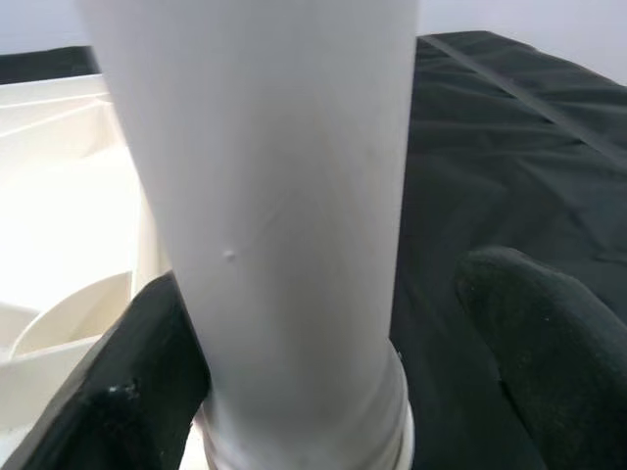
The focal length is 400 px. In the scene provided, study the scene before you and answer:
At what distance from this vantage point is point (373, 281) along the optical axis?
0.068 metres

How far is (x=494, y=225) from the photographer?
0.215m

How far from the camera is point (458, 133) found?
0.311 metres

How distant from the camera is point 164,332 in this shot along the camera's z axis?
6.4cm

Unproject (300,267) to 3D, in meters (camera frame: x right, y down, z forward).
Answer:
(-0.002, 0.006, 0.059)

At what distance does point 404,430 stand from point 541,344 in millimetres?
34

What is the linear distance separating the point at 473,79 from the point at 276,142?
1.372 feet

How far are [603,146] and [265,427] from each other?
0.329 metres

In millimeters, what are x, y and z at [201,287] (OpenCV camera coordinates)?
(-17, 9, 61)

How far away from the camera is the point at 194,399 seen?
0.226 ft

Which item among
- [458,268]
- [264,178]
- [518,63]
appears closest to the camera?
[264,178]

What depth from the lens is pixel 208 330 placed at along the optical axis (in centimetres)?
6.5

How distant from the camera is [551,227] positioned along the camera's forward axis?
0.695ft

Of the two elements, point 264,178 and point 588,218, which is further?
point 588,218

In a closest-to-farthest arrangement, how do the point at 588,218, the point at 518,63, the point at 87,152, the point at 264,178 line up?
the point at 264,178 < the point at 588,218 < the point at 87,152 < the point at 518,63

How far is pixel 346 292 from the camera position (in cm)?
6.3

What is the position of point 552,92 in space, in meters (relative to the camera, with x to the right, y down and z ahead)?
(0.232, -0.133, 0.380)

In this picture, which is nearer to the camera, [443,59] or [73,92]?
[73,92]

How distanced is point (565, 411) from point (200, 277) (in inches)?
2.44

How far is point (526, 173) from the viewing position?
259 mm

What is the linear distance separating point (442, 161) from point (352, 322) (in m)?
0.234

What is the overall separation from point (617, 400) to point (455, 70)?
445 mm

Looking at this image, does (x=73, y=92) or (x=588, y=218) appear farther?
(x=73, y=92)
